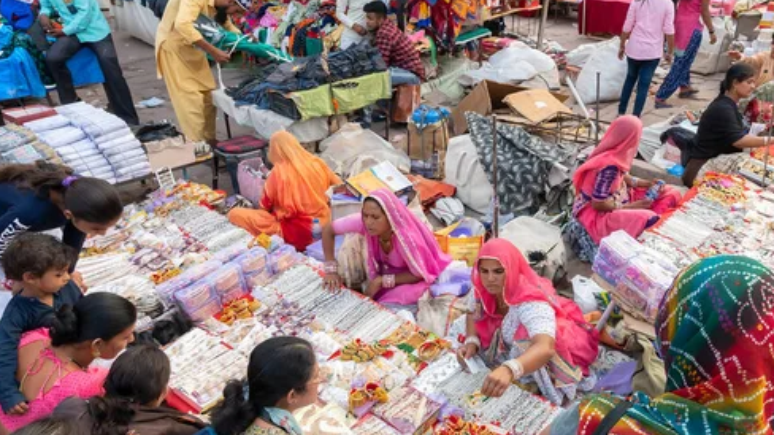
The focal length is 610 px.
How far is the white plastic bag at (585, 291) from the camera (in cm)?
375.4
